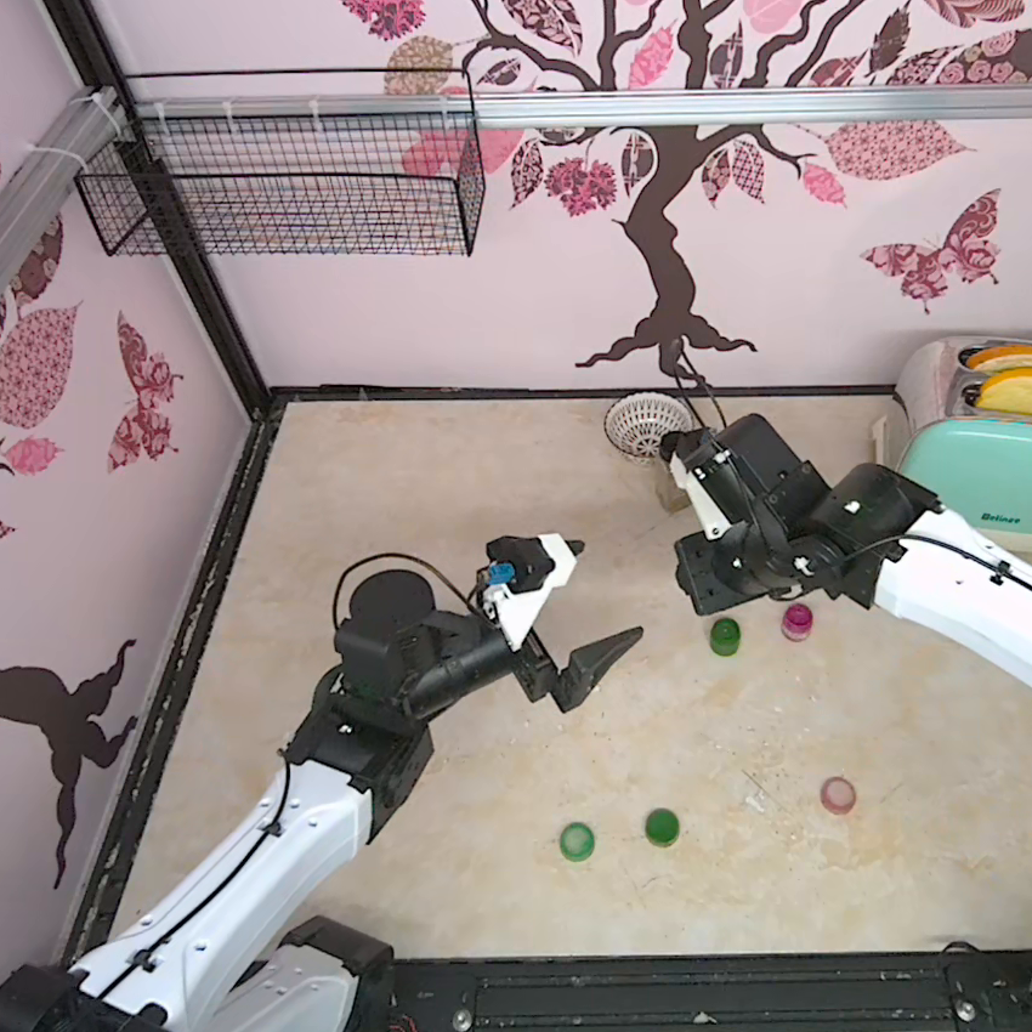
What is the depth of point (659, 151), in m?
1.010
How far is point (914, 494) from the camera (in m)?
0.561
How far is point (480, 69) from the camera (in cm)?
93.1
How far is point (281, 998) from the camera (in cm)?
57.9
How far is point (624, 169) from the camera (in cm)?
102.5
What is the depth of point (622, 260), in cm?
111.3
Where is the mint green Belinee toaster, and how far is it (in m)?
(1027, 442), 0.970 m
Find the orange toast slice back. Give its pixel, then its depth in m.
(998, 357), 0.987 m
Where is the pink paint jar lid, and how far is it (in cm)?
(838, 795), 87.7 cm
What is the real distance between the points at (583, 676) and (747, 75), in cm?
66.0
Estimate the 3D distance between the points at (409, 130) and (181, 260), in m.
0.349
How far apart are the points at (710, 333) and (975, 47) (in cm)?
45.9
